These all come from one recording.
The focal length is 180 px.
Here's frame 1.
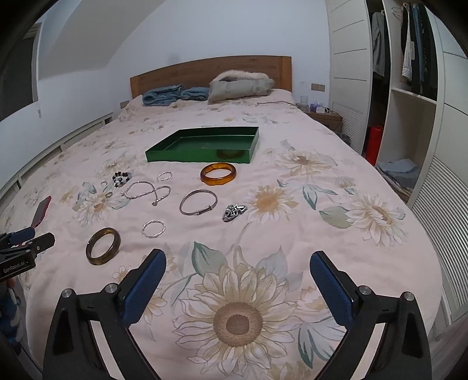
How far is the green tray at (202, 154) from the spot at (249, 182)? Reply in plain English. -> Looks like 15.5 centimeters.
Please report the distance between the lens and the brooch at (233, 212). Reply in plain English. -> 28.5 centimeters, roughly.
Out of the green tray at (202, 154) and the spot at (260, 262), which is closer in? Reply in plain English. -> the spot at (260, 262)
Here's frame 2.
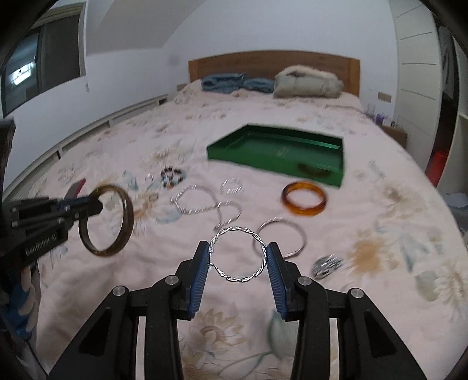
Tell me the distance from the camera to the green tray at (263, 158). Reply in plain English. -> Its depth is about 34.2 centimeters.
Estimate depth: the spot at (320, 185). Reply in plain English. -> Somewhere near 30.5 centimeters.
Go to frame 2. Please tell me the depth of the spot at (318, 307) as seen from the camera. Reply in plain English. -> 5.8 centimeters from the camera.
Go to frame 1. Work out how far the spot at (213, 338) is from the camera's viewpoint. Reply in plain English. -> Maybe 14.2 centimeters.
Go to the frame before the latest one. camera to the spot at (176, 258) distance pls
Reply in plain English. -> It's 22.0 centimeters away.
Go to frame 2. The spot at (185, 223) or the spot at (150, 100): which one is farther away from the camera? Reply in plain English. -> My answer is the spot at (150, 100).
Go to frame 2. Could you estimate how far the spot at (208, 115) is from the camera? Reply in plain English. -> Around 82.5 centimeters.
